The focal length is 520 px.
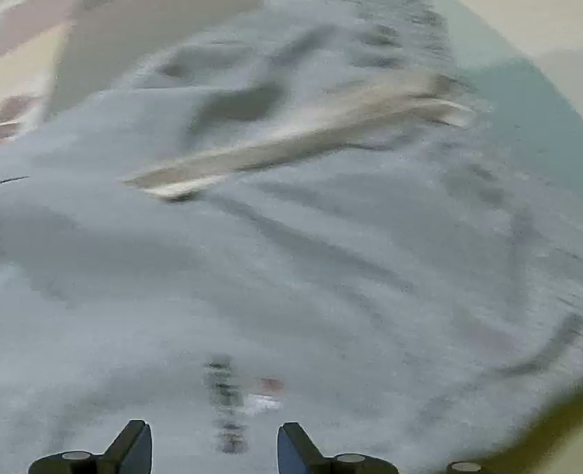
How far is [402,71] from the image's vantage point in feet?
1.049

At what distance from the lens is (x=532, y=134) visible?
30.3 centimetres

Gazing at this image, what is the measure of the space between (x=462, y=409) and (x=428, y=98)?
183 millimetres

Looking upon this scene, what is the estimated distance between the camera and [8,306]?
29.7 centimetres

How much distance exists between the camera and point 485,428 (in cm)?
19.4

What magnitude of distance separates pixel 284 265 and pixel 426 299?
0.069m

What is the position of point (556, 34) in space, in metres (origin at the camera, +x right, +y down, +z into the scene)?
(0.220, -0.171, 0.370)

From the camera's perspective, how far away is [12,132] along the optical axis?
0.459 m

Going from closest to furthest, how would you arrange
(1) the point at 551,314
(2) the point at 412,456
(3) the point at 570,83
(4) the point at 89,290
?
(2) the point at 412,456, (1) the point at 551,314, (4) the point at 89,290, (3) the point at 570,83

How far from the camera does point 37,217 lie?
0.923ft

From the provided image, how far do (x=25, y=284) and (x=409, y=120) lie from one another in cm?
25.4

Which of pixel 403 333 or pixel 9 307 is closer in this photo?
pixel 403 333

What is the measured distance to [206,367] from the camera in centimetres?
23.6

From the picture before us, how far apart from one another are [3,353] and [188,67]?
24.5 cm

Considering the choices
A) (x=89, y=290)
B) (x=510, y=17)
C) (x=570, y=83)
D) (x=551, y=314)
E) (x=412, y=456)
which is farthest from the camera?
(x=510, y=17)

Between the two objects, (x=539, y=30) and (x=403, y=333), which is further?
(x=539, y=30)

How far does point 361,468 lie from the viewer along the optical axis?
9.1 centimetres

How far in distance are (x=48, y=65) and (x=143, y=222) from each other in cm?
37.3

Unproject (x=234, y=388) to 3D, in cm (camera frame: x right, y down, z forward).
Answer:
(-2.5, 6.8, 22.8)

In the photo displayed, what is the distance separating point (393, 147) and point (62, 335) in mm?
210

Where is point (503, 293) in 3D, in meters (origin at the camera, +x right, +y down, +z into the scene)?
(0.101, 0.024, 0.234)

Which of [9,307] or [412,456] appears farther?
[9,307]

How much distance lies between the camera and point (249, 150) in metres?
0.300
